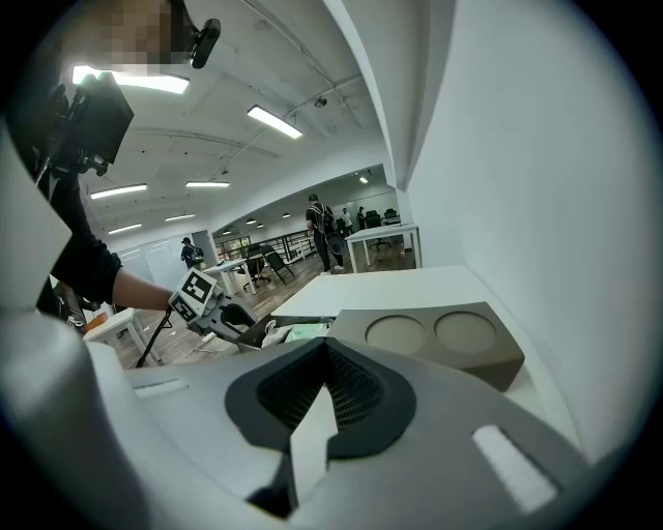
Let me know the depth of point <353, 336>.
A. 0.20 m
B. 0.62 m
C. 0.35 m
A.
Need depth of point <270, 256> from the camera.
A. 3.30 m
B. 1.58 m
A.
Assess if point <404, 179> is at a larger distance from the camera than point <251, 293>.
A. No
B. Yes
A.
